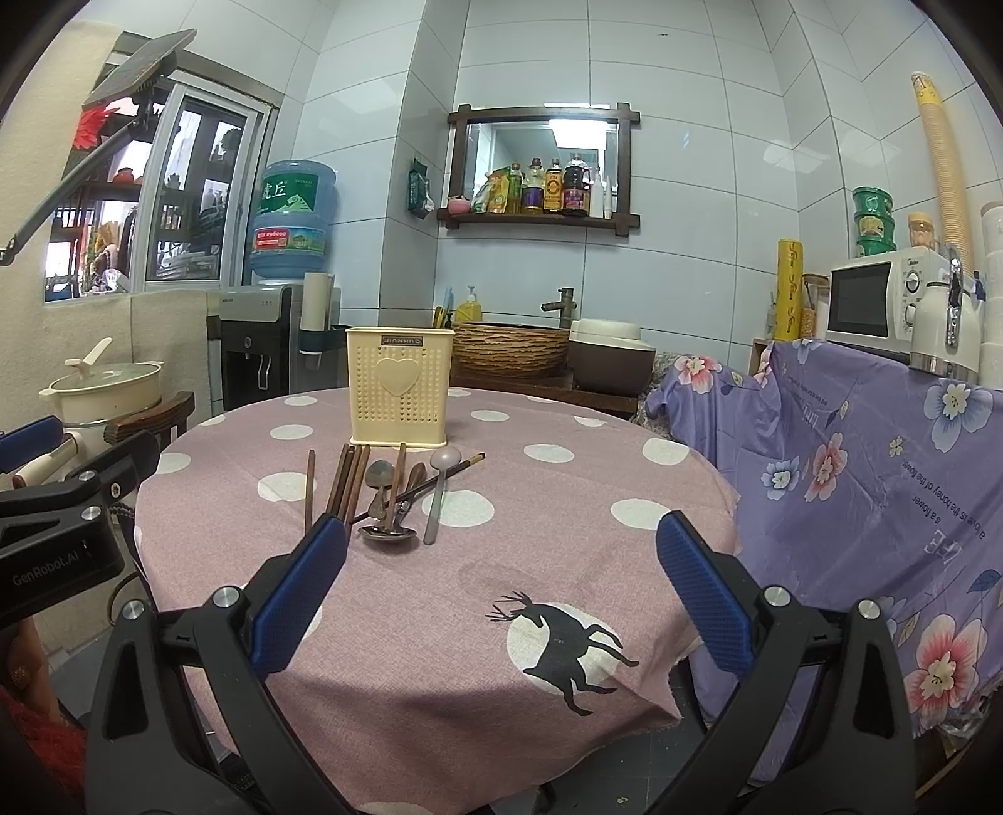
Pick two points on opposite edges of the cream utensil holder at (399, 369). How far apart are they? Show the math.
Actual size ~ 13.2 cm
Edge pixels: (349, 385), (448, 389)
Size in the image = sqrt((448 - 349)**2 + (389 - 385)**2) = 99 px
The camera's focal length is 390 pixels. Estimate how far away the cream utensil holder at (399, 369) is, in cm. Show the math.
Depth = focal length * actual size / size in the image = 390 * 13.2 / 99 = 52.0 cm
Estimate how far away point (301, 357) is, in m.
1.049
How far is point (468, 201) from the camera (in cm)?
132.7
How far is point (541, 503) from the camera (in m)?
0.386
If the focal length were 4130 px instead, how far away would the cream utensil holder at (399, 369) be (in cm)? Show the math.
Depth = focal length * actual size / size in the image = 4130 * 13.2 / 99 = 550.7 cm
